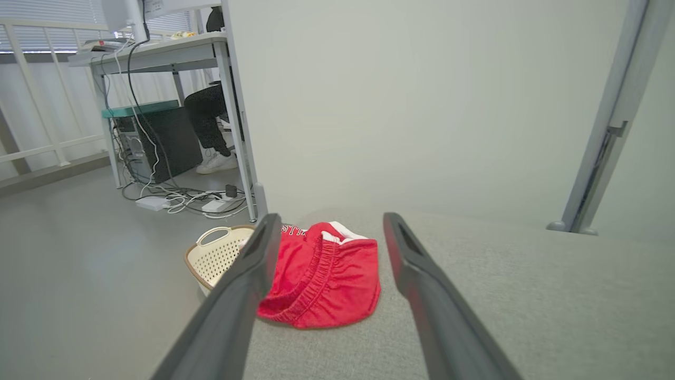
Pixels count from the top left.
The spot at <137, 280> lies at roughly 869 millimetres from the camera.
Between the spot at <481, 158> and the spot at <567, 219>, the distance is 284 millimetres.
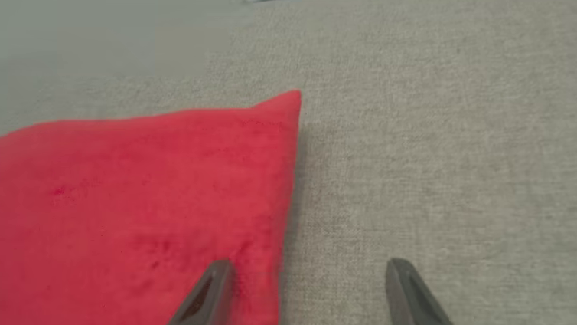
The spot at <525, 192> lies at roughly 119 millimetres from the camera.
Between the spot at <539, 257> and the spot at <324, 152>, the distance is 86 millimetres.
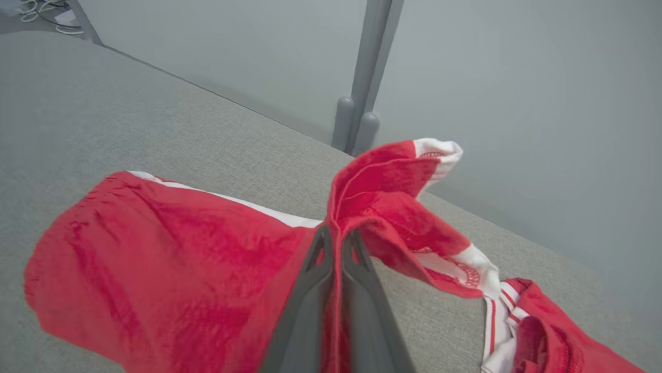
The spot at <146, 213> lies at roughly 218 millimetres from the camera.
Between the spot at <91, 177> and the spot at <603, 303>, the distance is 529 millimetres.
